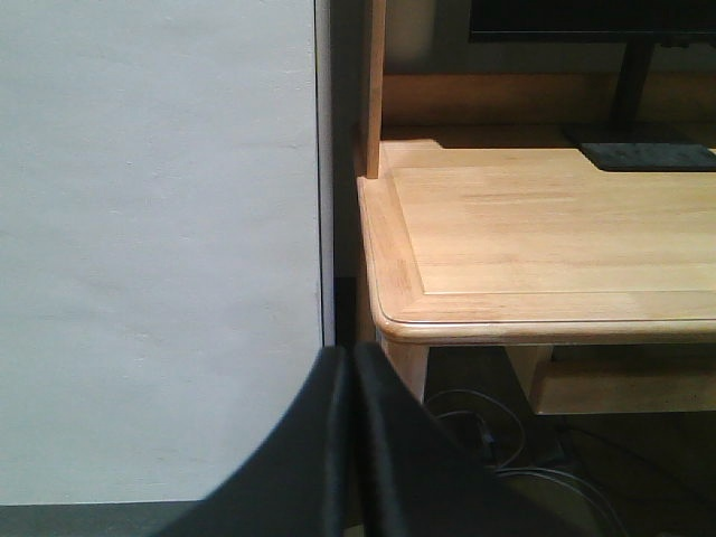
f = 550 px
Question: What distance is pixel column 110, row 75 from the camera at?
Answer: I'd say 0.625 m.

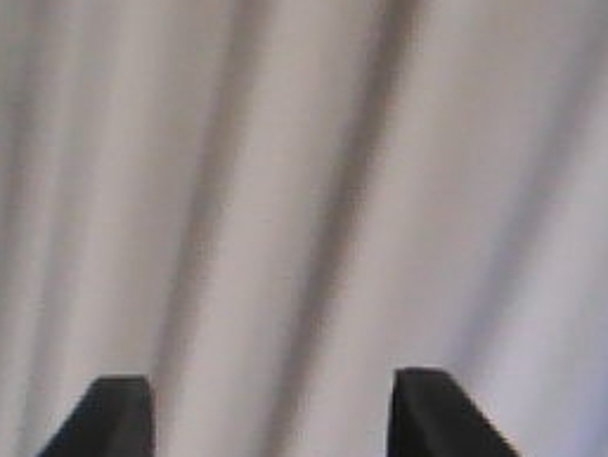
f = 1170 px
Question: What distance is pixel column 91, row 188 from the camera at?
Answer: I'd say 0.890 m.

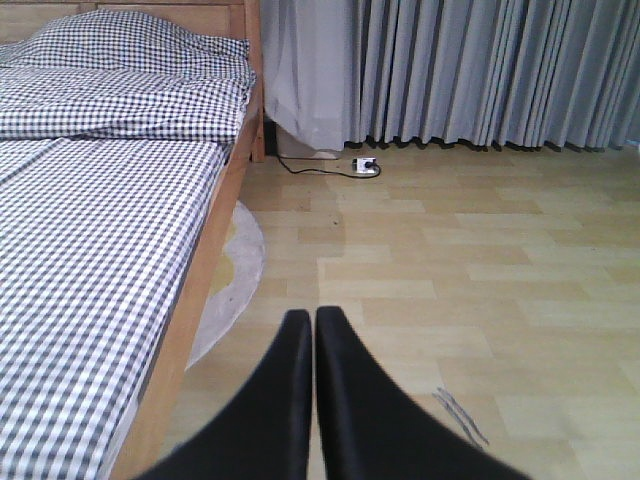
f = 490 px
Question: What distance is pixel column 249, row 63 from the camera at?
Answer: I'd say 2.243 m.

